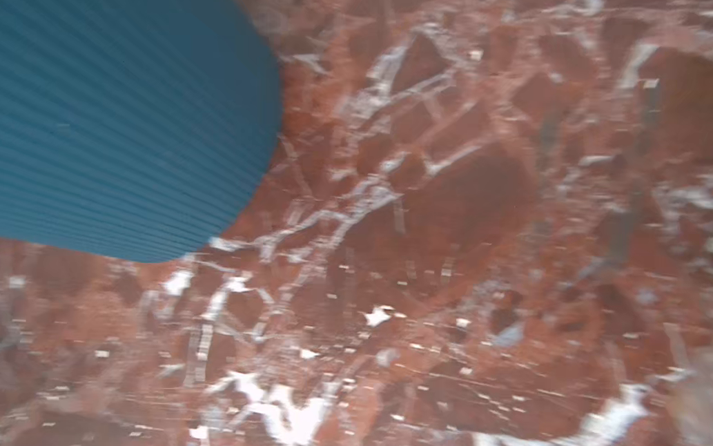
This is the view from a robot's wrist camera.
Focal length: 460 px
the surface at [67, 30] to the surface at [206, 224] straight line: 0.142 meters
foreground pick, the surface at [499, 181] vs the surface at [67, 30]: the surface at [67, 30]
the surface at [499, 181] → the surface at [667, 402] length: 0.135 meters
